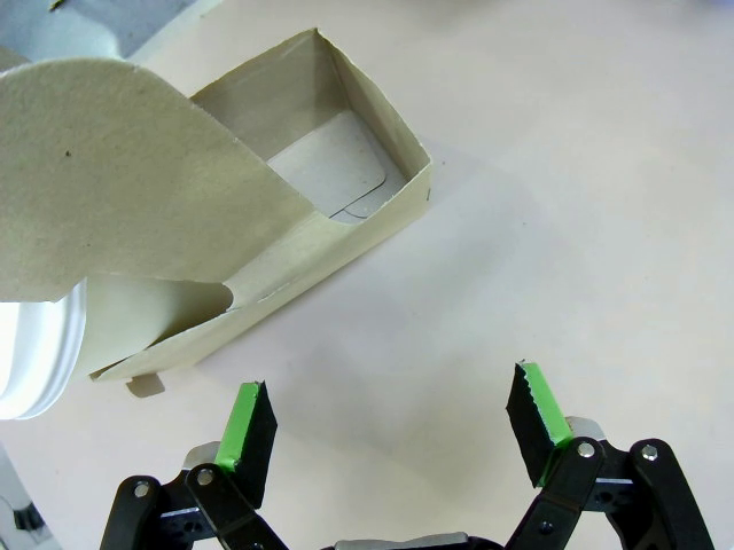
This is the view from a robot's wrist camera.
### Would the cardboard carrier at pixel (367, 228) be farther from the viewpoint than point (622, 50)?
no

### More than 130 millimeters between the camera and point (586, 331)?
yes

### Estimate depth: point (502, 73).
~24 centimeters

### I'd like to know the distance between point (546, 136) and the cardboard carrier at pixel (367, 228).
~13 centimeters

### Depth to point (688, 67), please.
~22 centimeters

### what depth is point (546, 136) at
~23 centimeters

